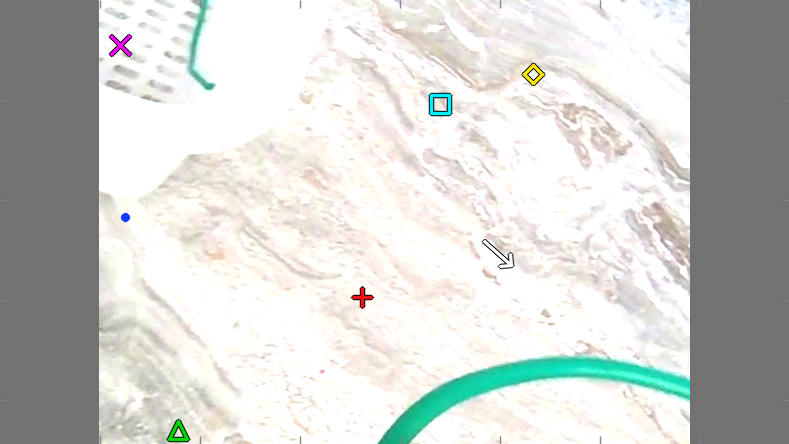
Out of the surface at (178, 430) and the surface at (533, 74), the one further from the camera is the surface at (533, 74).
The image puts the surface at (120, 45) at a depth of 27.8 centimeters.
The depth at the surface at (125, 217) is 24.8 centimeters.
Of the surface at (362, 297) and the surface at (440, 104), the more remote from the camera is the surface at (440, 104).
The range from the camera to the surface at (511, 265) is 31.8 centimeters.
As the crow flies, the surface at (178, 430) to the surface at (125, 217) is 8.9 centimeters.
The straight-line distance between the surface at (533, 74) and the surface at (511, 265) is 13.9 centimeters.
